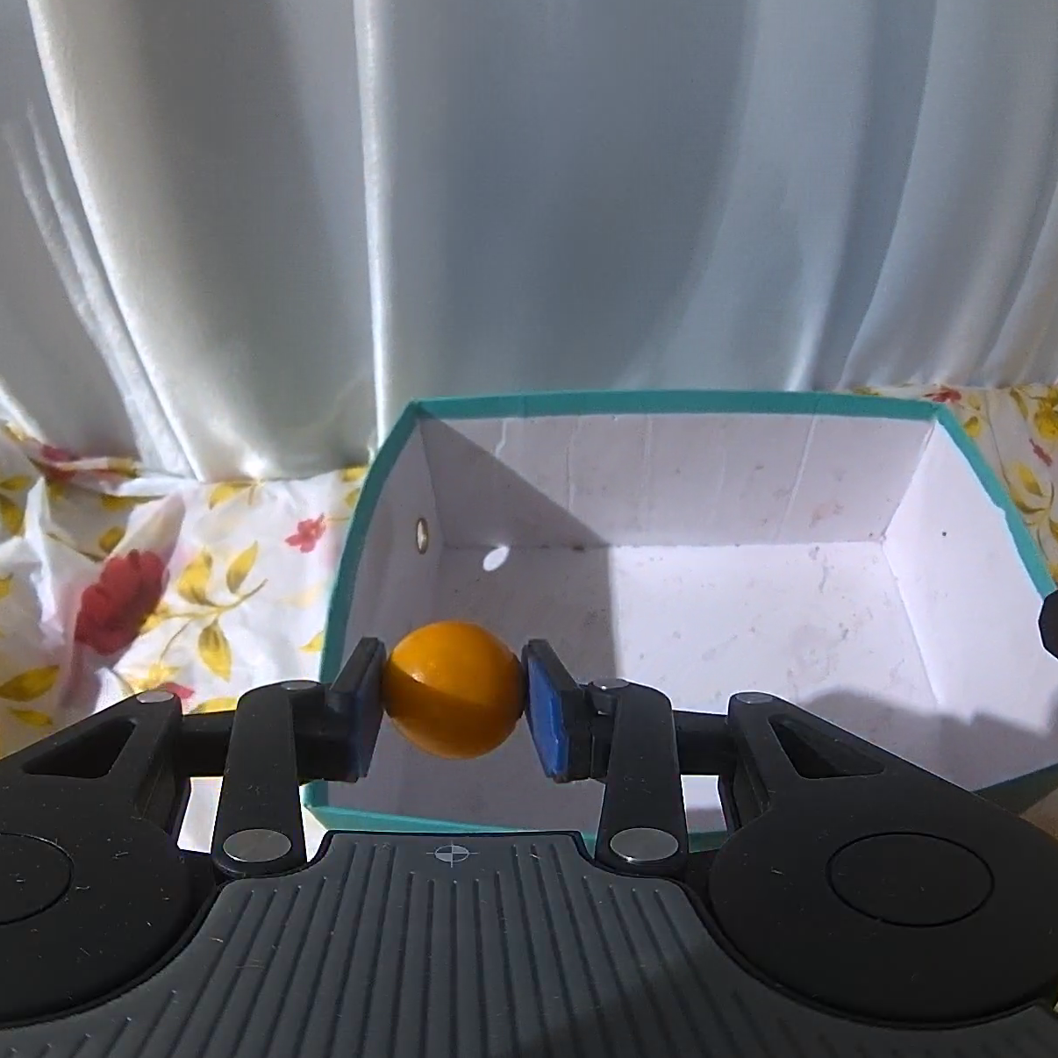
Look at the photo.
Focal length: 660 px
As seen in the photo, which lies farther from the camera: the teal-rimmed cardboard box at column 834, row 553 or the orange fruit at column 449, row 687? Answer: teal-rimmed cardboard box
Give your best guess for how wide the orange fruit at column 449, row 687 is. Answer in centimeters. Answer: 3
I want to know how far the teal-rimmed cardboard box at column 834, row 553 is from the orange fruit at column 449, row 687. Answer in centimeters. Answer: 33
